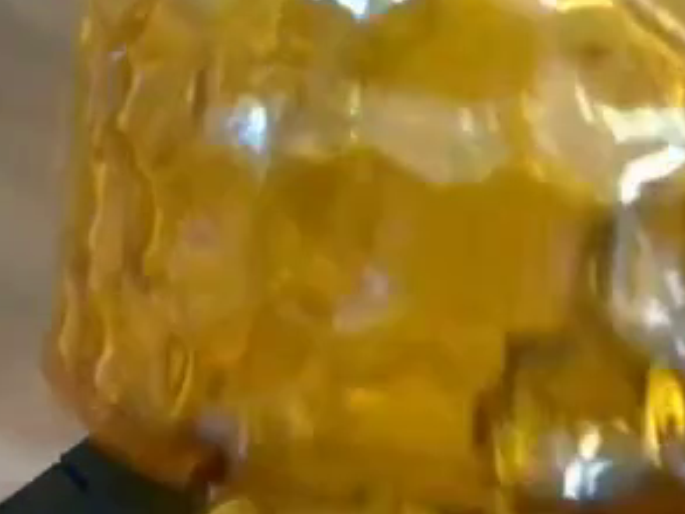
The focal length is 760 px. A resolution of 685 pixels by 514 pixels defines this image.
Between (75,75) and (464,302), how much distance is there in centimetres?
7.0

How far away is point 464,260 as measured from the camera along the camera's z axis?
6.9 cm

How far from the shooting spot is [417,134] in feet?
0.227

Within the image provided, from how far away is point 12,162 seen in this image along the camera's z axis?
0.364 feet

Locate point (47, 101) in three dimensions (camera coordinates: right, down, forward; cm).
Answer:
(-4.3, -2.3, 10.9)

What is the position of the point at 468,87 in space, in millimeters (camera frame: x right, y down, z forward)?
(11, -15, 70)

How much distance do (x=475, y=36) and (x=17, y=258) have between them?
8.2 cm

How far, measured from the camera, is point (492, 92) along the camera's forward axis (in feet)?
0.230

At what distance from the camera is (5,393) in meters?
0.128

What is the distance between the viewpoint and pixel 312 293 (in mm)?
70

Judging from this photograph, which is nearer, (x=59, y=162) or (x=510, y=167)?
(x=510, y=167)

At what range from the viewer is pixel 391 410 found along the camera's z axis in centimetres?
6.9

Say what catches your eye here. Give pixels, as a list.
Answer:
- small round yellow glass vase (438, 174)

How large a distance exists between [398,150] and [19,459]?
10.3cm

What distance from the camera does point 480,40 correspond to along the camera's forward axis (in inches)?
2.77

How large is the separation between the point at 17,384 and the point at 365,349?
8.3cm
